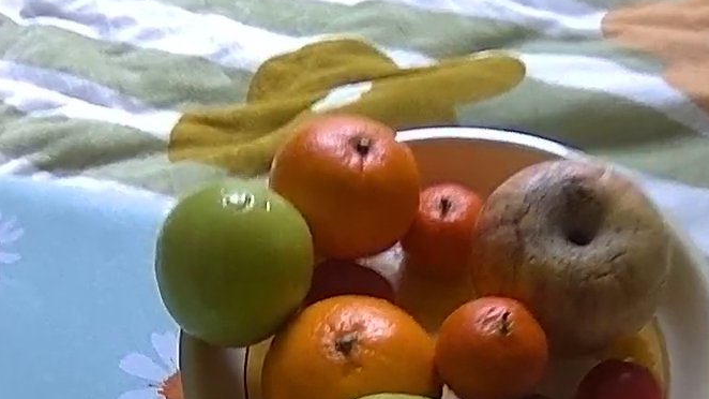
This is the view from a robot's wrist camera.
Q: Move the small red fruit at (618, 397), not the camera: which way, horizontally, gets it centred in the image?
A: left
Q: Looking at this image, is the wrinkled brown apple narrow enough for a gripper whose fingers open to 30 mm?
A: no
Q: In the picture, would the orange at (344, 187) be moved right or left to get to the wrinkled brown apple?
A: right
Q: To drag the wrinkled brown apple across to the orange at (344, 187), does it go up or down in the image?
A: up
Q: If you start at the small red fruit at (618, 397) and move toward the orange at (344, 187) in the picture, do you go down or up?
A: up
